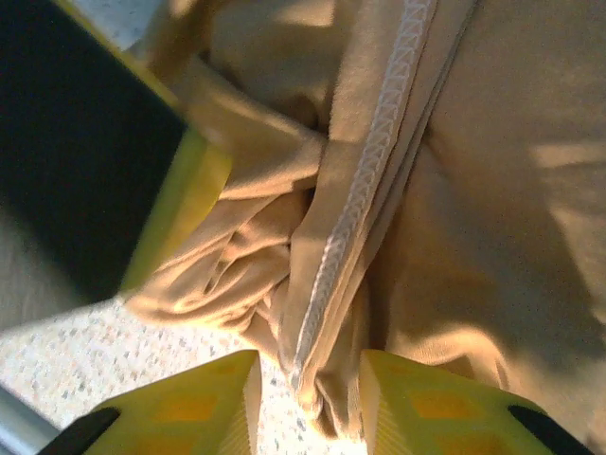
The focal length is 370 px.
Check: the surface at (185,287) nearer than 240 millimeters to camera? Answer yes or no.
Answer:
yes
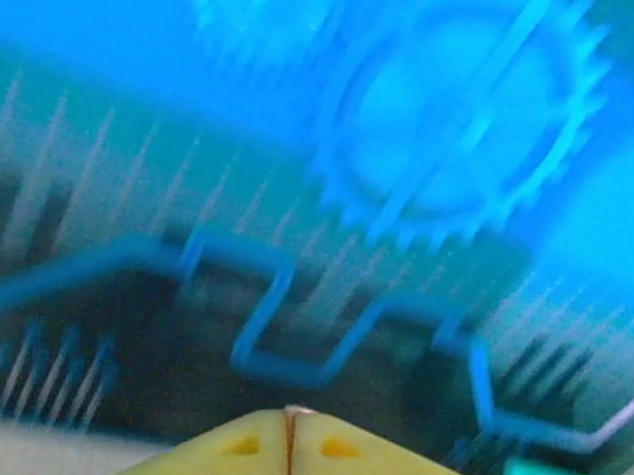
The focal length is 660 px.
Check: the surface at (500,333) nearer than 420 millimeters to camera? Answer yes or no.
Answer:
no
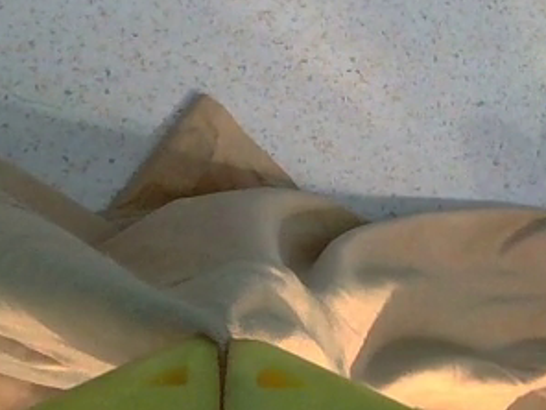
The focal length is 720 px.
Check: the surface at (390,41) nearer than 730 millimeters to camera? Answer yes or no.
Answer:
yes
